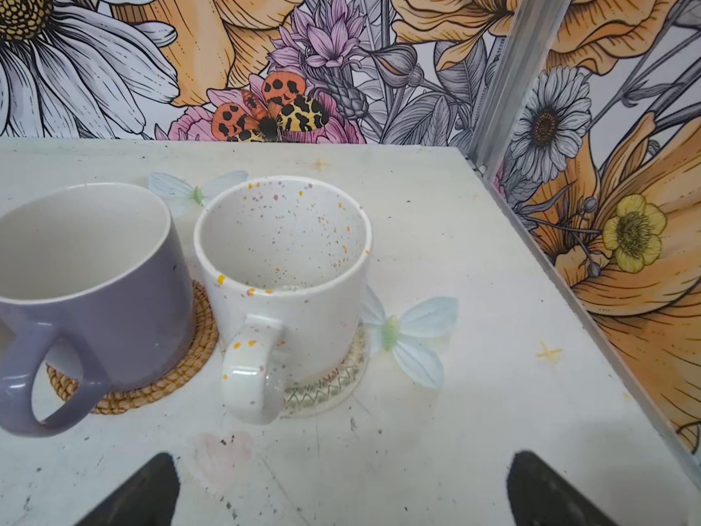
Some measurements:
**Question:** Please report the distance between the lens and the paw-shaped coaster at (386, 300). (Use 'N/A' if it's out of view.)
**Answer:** N/A

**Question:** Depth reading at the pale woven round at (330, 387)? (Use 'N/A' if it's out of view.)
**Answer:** 21.8 cm

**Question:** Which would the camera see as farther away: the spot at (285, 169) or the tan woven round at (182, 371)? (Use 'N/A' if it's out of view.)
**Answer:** The spot at (285, 169)

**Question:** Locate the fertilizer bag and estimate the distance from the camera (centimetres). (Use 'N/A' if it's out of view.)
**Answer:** N/A

